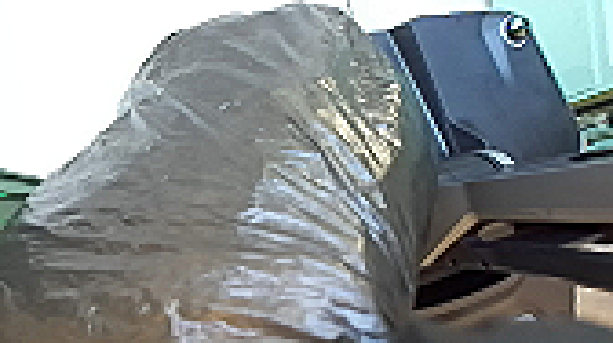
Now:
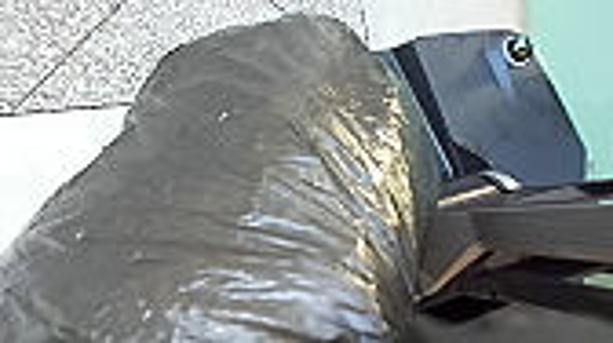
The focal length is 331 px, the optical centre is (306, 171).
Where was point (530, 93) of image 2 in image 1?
[526, 73]
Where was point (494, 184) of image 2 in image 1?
[490, 162]
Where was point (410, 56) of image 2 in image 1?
[406, 35]
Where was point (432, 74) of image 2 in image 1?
[428, 55]
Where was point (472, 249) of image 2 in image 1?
[465, 220]
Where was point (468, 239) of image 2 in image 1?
[461, 209]
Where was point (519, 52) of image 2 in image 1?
[517, 32]
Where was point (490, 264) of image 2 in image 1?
[483, 234]
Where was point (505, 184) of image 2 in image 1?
[501, 162]
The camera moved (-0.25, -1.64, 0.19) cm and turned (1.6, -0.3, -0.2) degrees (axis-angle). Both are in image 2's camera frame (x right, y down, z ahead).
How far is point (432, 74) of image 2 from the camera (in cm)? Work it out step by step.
In image 1: (428, 55)
Lens distortion: small
Without the rotation = (428, 55) rotated by (-1.6, 0.3, 0.2) degrees = (429, 65)
Parallax in y = 65 − 74 = -9 px, too small to triangulate
Depth by eye ≈ 55.0 cm
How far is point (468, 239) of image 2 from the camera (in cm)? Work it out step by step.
In image 1: (461, 209)
Lens distortion: small
Without the rotation = (461, 209) rotated by (-1.6, 0.3, 0.2) degrees = (464, 219)
Parallax in y = 219 − 239 = -20 px
Pixels from centre = 219 − 171 = 48 px
Depth = (focal length × move down − pixels from centre × move ahead) / parallax = (331 × (-1.64) − 48 × 0.19) / (-20) = (-542.84 − 9.12) / (-20) = -551.96 / (-20) = 27.6 cm
